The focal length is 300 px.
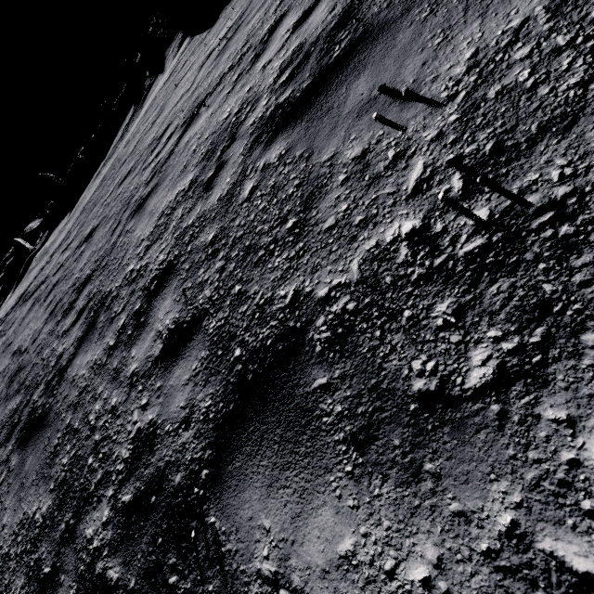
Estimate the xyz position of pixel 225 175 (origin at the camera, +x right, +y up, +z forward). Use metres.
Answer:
(-0.79, 1.33, 3.26)

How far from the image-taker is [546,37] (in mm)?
1337

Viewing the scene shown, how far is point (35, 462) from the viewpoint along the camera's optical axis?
3801 millimetres

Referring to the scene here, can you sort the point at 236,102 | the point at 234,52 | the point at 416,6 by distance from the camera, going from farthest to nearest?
the point at 234,52, the point at 236,102, the point at 416,6

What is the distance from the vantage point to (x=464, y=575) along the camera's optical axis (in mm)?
878

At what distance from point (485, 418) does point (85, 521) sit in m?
3.13

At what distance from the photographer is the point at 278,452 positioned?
1.47 metres

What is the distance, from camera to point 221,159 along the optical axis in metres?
3.56

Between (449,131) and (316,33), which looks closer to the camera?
(449,131)

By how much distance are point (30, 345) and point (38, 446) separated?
198 inches

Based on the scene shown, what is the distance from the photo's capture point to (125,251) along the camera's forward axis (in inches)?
197

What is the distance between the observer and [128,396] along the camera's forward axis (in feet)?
9.09

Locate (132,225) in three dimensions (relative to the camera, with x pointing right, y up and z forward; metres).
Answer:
(-3.03, 1.32, 5.47)

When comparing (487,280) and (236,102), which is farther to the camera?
(236,102)

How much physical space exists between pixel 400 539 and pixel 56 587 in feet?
9.96

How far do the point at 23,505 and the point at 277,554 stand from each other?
4.09 m

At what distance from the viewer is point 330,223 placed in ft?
6.02

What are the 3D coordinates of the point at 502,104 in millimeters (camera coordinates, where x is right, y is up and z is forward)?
(941, 881, 1359)

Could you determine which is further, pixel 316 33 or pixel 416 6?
pixel 316 33

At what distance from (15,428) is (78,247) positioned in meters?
5.71

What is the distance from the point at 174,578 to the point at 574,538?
186cm

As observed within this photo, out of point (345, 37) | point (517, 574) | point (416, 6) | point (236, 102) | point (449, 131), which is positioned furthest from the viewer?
point (236, 102)

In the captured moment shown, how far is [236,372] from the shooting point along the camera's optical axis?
1899 mm
